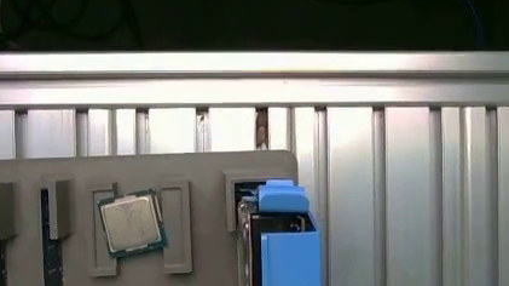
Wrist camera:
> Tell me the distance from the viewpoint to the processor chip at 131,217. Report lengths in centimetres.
Approx. 29.6 centimetres
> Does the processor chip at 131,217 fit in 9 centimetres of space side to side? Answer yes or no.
Yes
